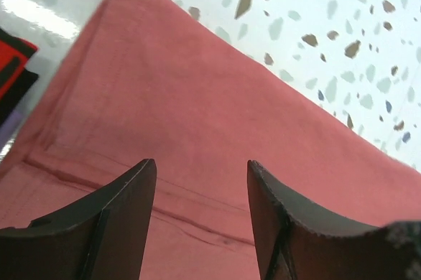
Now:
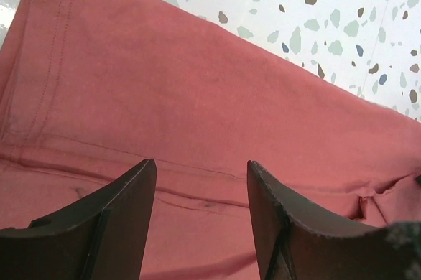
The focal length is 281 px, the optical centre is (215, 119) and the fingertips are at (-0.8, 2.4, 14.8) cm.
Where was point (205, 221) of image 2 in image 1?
[221, 258]
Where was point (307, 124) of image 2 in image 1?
[330, 172]
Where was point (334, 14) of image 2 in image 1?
[369, 69]
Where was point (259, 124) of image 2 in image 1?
[288, 167]
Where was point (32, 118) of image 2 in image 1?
[78, 133]
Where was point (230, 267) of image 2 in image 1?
out of view
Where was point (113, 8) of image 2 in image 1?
[173, 39]
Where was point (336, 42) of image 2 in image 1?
[368, 95]
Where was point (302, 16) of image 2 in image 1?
[340, 68]
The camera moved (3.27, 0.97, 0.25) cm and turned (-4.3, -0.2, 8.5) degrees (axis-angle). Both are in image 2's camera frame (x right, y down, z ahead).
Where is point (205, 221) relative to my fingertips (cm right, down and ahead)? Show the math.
In image 1: (221, 258)
Lens distortion: small
With the camera's turn undone = (221, 258) rotated by (4.3, 0.2, -8.5) degrees = (240, 230)
Parallax in x = 240 - 205 = 35 px
Pixels from centre = 240 - 215 = 25 px
Depth = (focal length × move right - pixels from centre × move ahead) / parallax = (281 × 3.27 - 25 × 0.25) / 35 = (918.87 - 6.25) / 35 = 912.62 / 35 = 26.1 cm
Right of the camera = (x - centre x) × depth / focal length = (205 - 215) × 26.1 / 281 = -0.9 cm
Down from the camera = (y - centre y) × depth / focal length = (221 - 119) × 26.1 / 281 = 9.5 cm
From the fingertips = (right, down, depth) - fingertips = (-0.9, 9.5, 26.1) - (-0.8, 2.4, 14.8) = (-0.1, 7.1, 11.3) cm
Between the fingers? no
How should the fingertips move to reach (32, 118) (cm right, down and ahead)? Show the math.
In image 1: (78, 133)
Lens distortion: small
With the camera's turn undone = (78, 133) rotated by (4.3, 0.2, -8.5) degrees = (82, 132)
Parallax in x = 82 - 32 = 50 px
Pixels from centre = 82 - 215 = -133 px
Depth = (focal length × move right - pixels from centre × move ahead) / parallax = (281 × 3.27 - (-133) × 0.25) / 50 = (918.87 - (-33.25)) / 50 = 952.12 / 50 = 19.0 cm
Right of the camera ≈ -12.6 cm
Down from the camera ≈ 0.0 cm
From the fingertips = (right, down, depth) - fingertips = (-12.6, 0.0, 19.0) - (-0.8, 2.4, 14.8) = (-11.8, -2.4, 4.2) cm
Between the fingers? no
